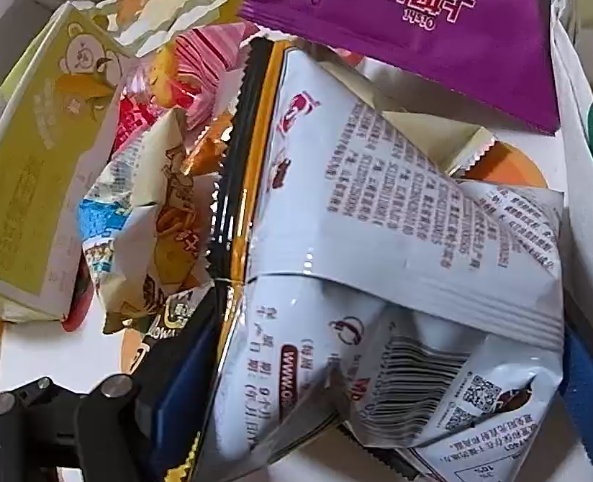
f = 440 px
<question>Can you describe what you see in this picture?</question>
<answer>I see a pile of colourful packaged snacks on a white surface with orange patches, with a large silvery white packet in front and parts of my black and blue gripper at the lower edges.</answer>
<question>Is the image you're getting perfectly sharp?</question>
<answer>No, it is a bit soft and grainy, though the larger details are still clear.</answer>
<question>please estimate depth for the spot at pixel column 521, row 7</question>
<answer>0.135 meters</answer>
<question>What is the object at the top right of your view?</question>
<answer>It is a shiny purple packet with pinkish-white lettering on it.</answer>
